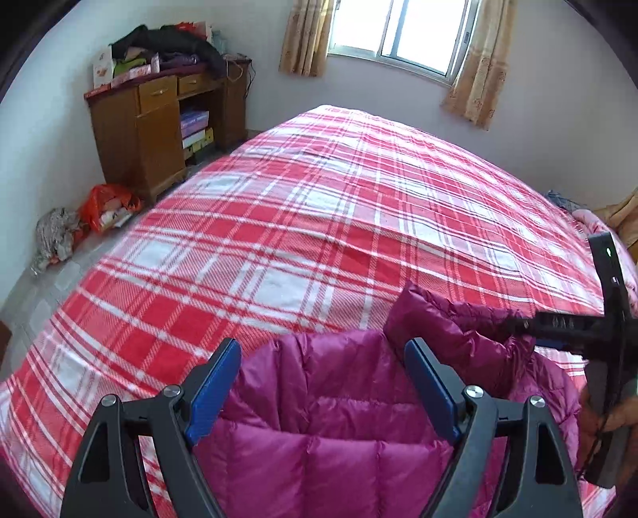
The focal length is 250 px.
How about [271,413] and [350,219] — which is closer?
[271,413]

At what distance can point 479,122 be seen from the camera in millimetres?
1126

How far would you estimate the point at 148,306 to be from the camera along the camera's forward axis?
0.186 m

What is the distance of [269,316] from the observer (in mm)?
203

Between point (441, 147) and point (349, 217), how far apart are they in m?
0.680

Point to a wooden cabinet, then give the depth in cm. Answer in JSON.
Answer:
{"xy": [159, 127], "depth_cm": 91.1}

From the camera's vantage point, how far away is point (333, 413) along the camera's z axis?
144mm

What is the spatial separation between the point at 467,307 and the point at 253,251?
0.213m

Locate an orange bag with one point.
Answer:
(107,205)

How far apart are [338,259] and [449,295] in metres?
0.134

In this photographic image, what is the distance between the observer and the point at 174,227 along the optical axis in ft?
0.857

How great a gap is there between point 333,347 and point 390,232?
0.188 m

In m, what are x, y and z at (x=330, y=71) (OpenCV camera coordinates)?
(0.069, -1.407, 1.287)

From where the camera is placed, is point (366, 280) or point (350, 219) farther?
point (350, 219)

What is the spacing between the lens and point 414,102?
1.289m

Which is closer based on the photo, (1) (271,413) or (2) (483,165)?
(1) (271,413)

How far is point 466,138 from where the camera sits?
1304 millimetres

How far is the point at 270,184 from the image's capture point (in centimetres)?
34.2

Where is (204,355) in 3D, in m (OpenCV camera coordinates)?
(-0.091, 0.064, 0.169)
